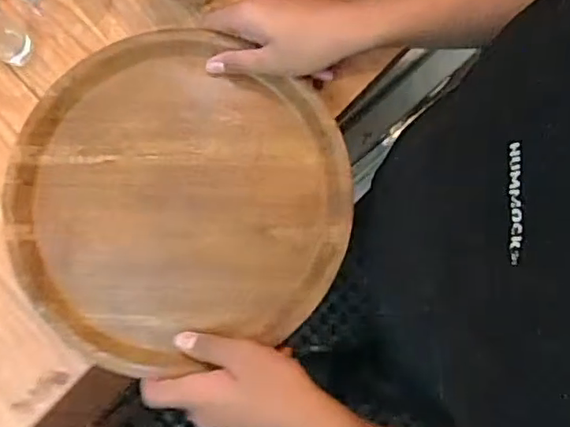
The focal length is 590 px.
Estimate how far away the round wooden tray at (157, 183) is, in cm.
51.7
